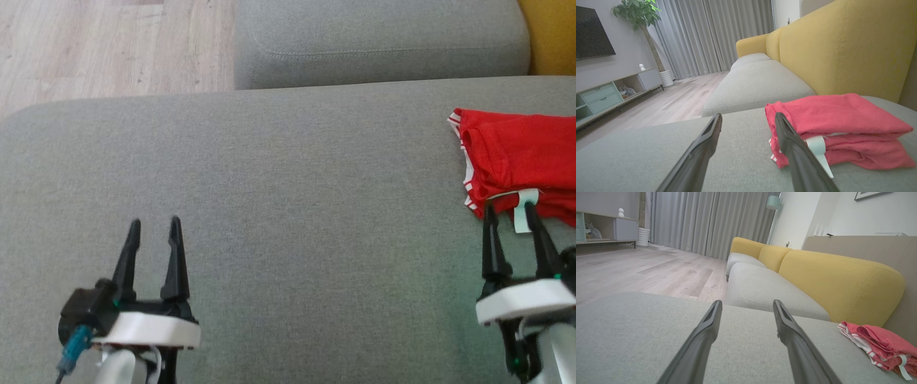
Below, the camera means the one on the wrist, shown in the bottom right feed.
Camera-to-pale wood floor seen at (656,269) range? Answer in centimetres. 159.5 cm
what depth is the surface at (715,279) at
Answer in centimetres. 183.9 cm
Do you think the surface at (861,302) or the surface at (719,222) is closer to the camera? The surface at (861,302)
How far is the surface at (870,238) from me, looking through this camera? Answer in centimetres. 92.6 cm
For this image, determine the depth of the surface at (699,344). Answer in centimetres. 6.6 cm
